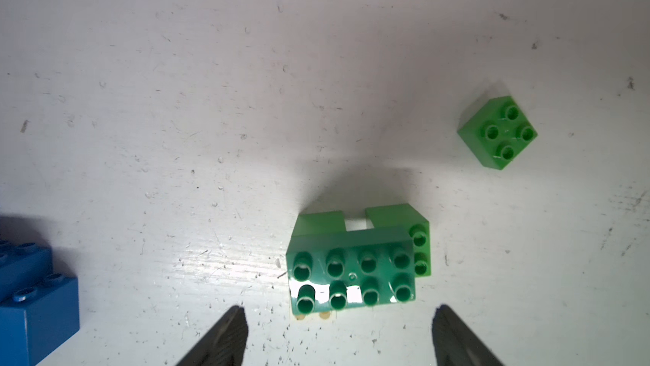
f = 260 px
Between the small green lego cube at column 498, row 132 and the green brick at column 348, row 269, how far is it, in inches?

about 4.7 in

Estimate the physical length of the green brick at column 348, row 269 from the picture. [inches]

about 2.4 in

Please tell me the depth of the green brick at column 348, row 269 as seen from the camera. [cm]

about 12.4 cm

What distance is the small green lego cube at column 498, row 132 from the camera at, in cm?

about 15.8 cm

